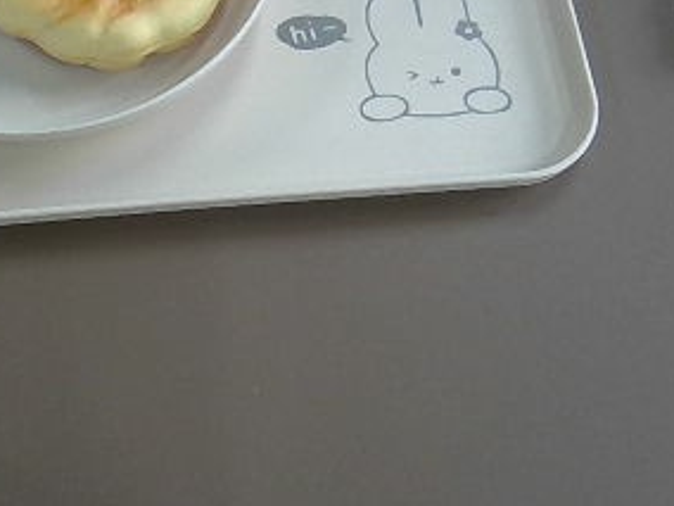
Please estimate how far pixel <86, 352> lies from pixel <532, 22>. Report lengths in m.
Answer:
roughly 0.226 m
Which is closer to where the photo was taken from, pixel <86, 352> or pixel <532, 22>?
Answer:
pixel <86, 352>
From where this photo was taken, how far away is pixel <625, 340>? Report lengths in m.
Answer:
roughly 0.411 m
